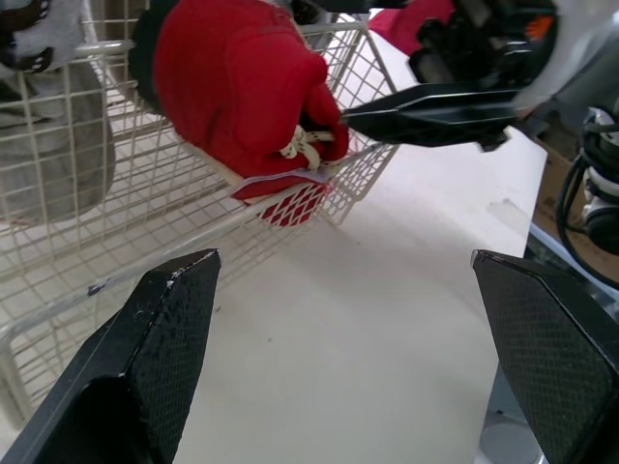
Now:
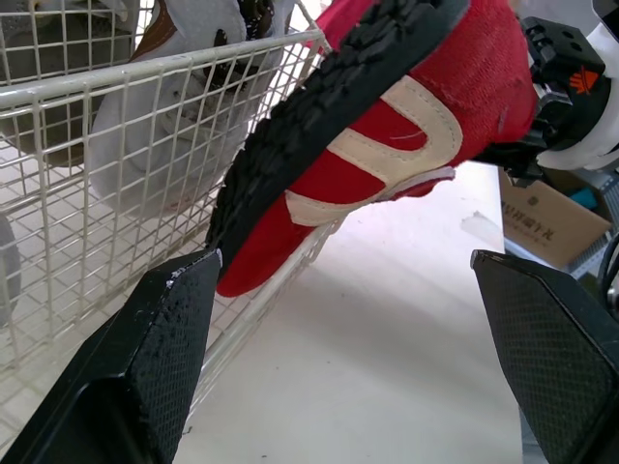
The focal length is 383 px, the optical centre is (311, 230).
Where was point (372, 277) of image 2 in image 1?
[388, 235]
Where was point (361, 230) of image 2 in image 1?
[387, 196]
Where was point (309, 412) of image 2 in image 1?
[312, 317]
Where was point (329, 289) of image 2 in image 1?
[347, 236]
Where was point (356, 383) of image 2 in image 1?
[354, 306]
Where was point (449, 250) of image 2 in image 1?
[468, 227]
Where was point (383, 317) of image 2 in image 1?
[390, 266]
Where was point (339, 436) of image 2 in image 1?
[332, 338]
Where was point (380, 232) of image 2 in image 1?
[405, 201]
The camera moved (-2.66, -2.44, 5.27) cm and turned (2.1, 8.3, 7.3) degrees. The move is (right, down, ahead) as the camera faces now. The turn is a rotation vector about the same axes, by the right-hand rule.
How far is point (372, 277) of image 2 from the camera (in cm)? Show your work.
Same point in image 1: (388, 235)
Lens distortion: small
Corrected for the turn = (388, 235) rotated by (-2.1, -8.3, -7.3) degrees = (333, 243)
Disparity in x = 333 - 372 = -39 px
Pixels from centre = 333 - 311 = 22 px
Depth = (focal length × move right - pixels from centre × move ahead) / disparity = (383 × (-2.66) - 22 × 5.27) / (-39) = (-1018.78 - 115.94) / (-39) = -1134.72 / (-39) = 29.1 cm
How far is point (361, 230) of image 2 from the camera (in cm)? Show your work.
Same point in image 1: (387, 196)
Lens distortion: small
Corrected for the turn = (387, 196) rotated by (-2.1, -8.3, -7.3) degrees = (327, 205)
Disparity in x = 327 - 361 = -34 px
Pixels from centre = 327 - 311 = 16 px
Depth = (focal length × move right - pixels from centre × move ahead) / disparity = (383 × (-2.66) - 16 × 5.27) / (-34) = (-1018.78 - 84.32) / (-34) = -1103.1 / (-34) = 32.4 cm
